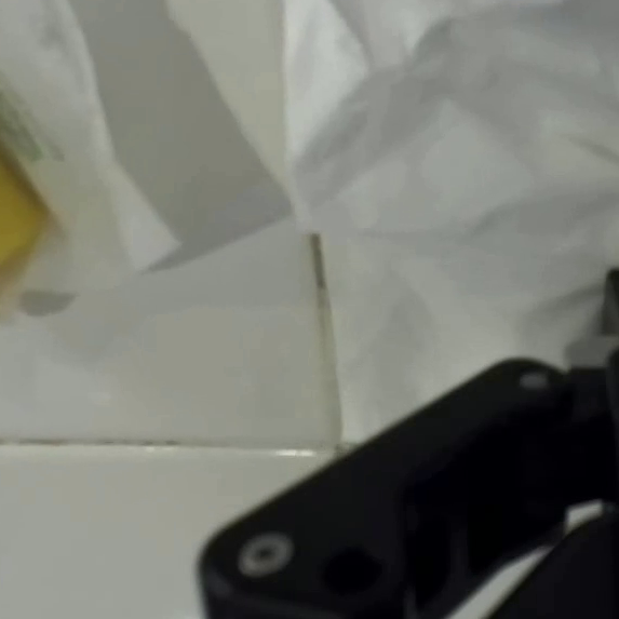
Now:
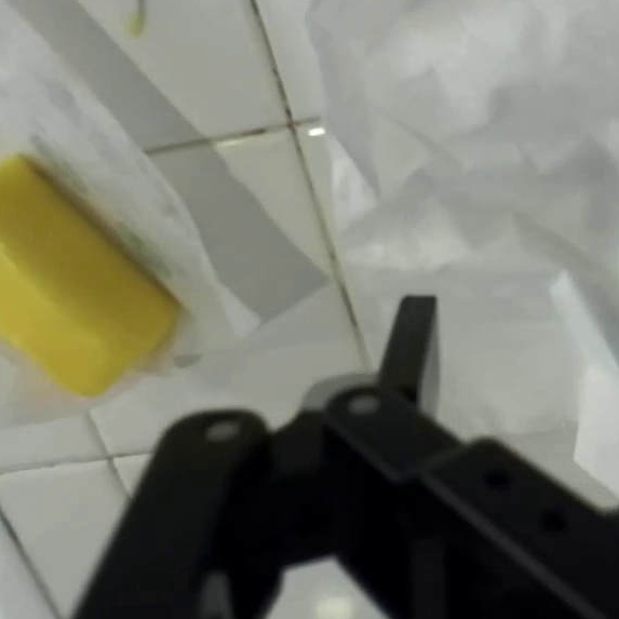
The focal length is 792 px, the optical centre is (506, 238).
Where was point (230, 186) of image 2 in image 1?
[164, 32]
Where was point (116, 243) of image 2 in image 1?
out of view
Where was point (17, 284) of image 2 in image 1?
out of view
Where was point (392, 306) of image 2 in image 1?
[386, 265]
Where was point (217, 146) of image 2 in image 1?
out of view
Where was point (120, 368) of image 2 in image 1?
out of view
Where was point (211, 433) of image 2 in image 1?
on the gripper
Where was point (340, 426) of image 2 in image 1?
on the gripper
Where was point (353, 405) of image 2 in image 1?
on the gripper
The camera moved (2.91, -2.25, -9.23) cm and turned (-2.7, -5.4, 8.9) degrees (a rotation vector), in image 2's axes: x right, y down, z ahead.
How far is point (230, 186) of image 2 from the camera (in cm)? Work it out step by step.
Match in image 1: (164, 32)
Lens distortion: small
With the camera's turn undone = (164, 32) rotated by (2.7, 5.4, -8.9) degrees = (216, 49)
Disparity in y = 49 - 186 = -137 px
Pixels from centre = 49 - 238 = -189 px
Depth = (focal length × move down - pixels from centre × move ahead) / disparity = (792 × (-2.25) - (-189) × (-9.23)) / (-137) = (-1782 - 1744.47) / (-137) = -3526.47 / (-137) = 25.7 cm
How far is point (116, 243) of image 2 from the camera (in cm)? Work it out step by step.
Match in image 1: out of view, so can't triangulate
Depth ≈ 26.4 cm
